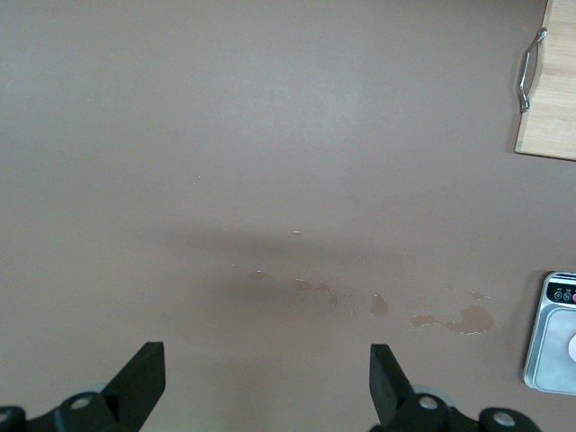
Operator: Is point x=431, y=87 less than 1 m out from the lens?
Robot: yes
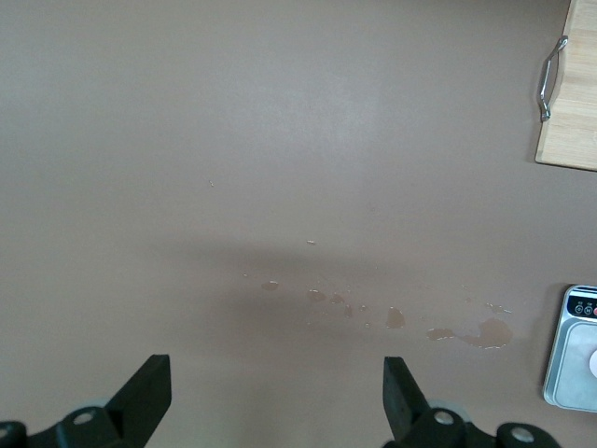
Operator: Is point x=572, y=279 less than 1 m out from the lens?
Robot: yes
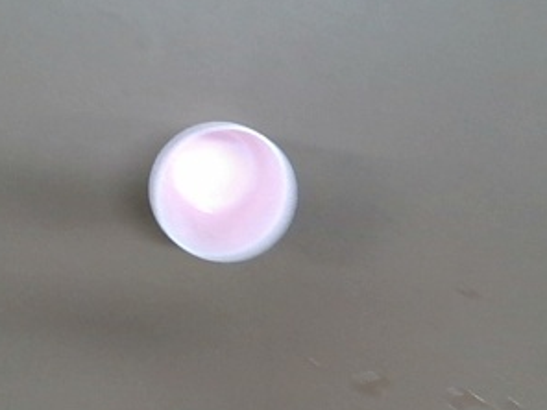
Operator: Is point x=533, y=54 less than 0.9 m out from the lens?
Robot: yes
